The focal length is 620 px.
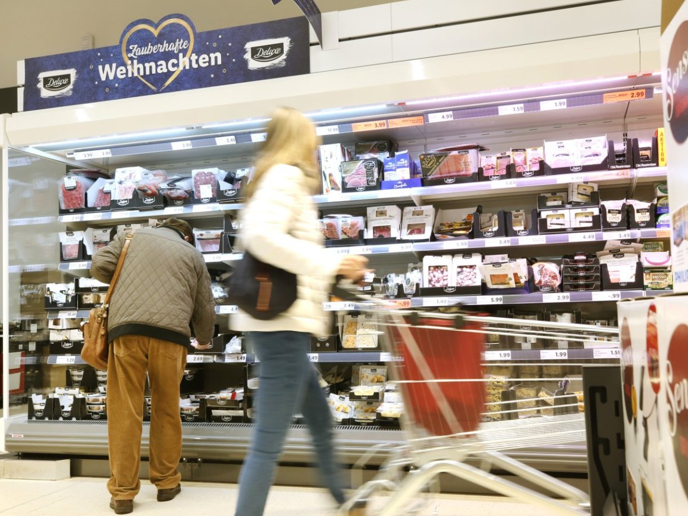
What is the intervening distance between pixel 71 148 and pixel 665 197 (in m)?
3.48

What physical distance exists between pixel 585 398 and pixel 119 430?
2.52 meters

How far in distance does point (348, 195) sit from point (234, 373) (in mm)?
1512

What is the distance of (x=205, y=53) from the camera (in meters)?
3.55

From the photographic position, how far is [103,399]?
3.85 m

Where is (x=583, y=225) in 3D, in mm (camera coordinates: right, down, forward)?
(1250, -170, 3262)

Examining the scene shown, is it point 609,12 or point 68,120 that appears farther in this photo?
point 68,120

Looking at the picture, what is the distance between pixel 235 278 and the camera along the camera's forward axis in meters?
2.06

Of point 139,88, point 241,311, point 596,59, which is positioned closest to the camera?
point 241,311

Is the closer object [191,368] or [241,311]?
[241,311]

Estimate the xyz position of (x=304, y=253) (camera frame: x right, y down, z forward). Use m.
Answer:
(-0.13, -0.01, 1.97)

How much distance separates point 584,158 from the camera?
3226 mm

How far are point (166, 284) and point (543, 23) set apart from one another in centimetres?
225

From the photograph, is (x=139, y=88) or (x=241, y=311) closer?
(x=241, y=311)

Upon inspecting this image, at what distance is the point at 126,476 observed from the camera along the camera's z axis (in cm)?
299

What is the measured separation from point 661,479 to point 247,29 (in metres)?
3.28

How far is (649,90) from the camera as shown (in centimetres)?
304

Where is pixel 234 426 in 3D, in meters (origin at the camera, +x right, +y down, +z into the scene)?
(-0.60, 0.93, 3.45)

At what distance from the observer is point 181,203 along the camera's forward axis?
391 cm

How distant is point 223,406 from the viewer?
375 centimetres

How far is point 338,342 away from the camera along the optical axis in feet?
11.6

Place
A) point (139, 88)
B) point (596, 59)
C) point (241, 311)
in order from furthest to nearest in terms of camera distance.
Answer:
1. point (139, 88)
2. point (596, 59)
3. point (241, 311)

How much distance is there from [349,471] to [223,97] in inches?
83.2
